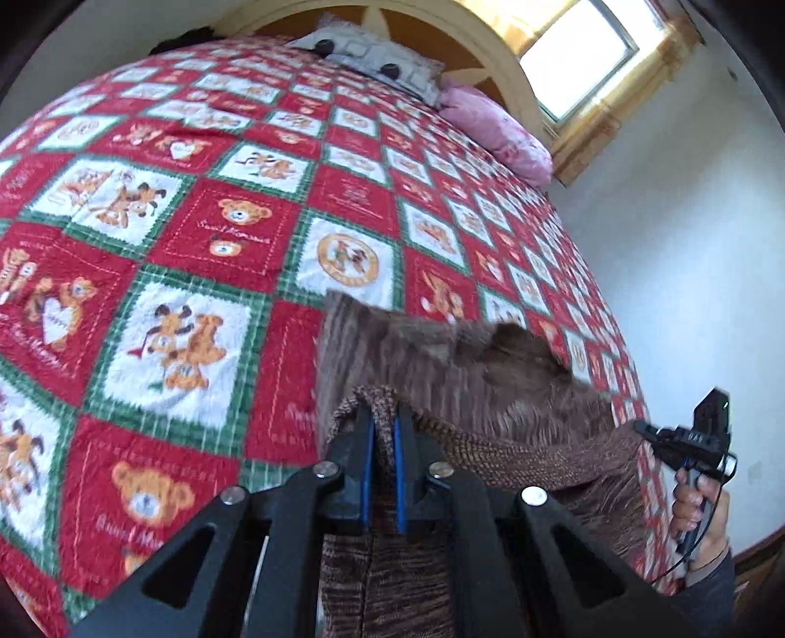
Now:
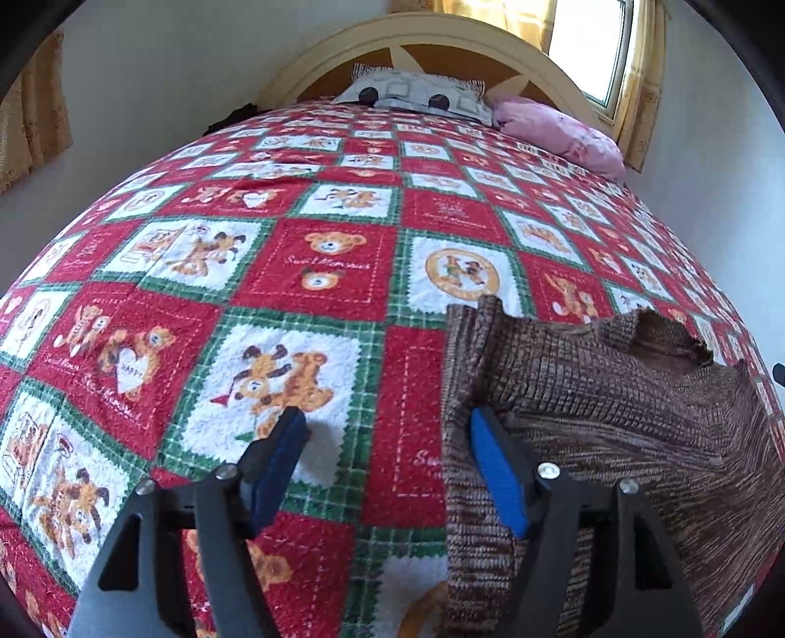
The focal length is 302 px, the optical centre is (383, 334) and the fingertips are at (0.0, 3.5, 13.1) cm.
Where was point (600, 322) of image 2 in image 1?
[462, 323]
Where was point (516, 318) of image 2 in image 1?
[382, 310]
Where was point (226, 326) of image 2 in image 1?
[141, 282]
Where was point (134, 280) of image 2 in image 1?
[60, 225]
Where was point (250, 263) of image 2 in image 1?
[167, 222]
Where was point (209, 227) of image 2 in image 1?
[134, 176]
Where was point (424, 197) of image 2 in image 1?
[335, 176]
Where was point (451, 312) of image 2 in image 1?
[330, 295]
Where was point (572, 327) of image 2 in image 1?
[433, 323]
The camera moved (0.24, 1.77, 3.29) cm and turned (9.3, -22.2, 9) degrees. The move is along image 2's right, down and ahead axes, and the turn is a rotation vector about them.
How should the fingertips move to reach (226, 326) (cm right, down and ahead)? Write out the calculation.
Same point in image 1: (141, 282)
Lens distortion: too large to triangulate
Depth by eye ≈ 14.8 cm
Right of the camera ≈ -8.5 cm
Down from the camera ≈ -0.5 cm
From the fingertips = (right, down, depth) − fingertips = (-8.5, -0.5, 14.8) − (0.0, 3.5, 13.1) = (-8.5, -4.0, 1.7) cm
Between the fingers? no
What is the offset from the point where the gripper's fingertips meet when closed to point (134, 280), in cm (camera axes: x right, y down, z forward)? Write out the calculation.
Same point in image 1: (60, 225)
Lens distortion: too large to triangulate
Depth by eye ≈ 16.1 cm
Right of the camera ≈ -18.1 cm
Down from the camera ≈ -3.9 cm
From the fingertips = (right, down, depth) − fingertips = (-18.1, -3.9, 16.1) − (0.0, 3.5, 13.1) = (-18.1, -7.4, 3.0) cm
Between the fingers? no
